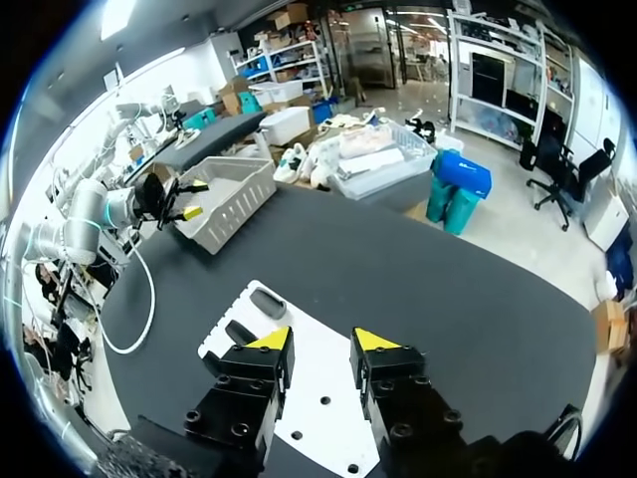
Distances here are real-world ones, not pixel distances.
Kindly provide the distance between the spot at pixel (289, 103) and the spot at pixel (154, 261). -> 100.0 in.
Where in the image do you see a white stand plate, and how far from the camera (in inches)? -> (308, 388), 8.4 in
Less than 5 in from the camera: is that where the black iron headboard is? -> I can't tell, because I don't see any black iron headboard.
